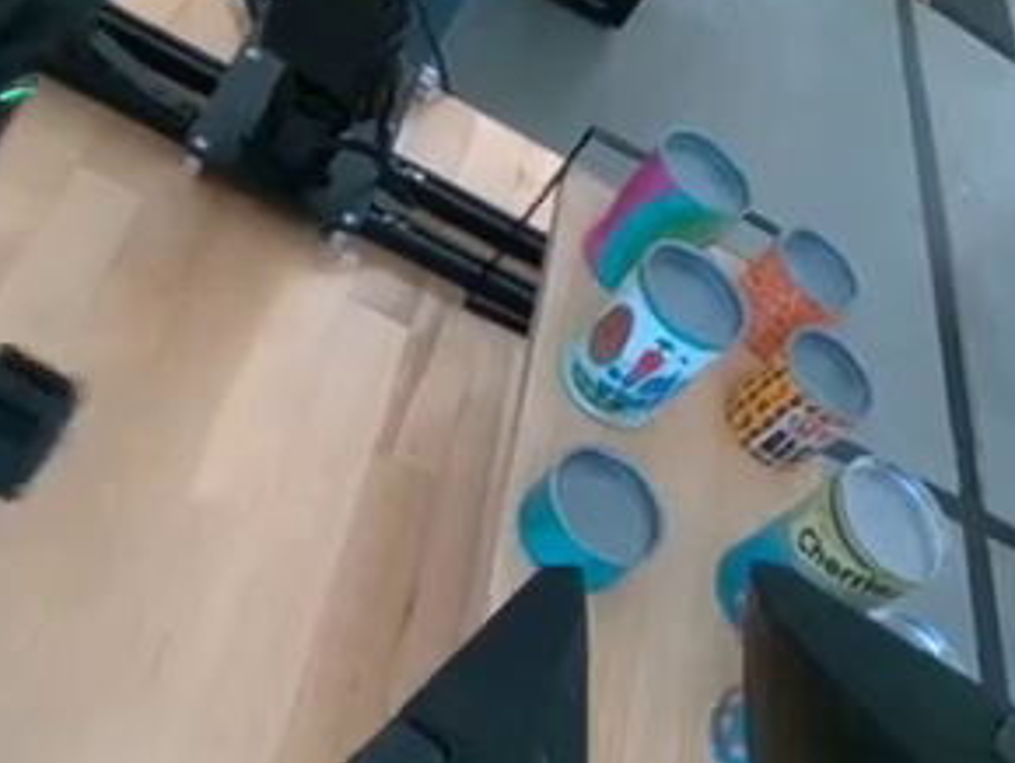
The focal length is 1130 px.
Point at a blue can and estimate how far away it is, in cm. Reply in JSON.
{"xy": [593, 523], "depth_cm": 52.6}
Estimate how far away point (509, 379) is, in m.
0.80
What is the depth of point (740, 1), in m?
3.37
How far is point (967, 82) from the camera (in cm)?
388.9
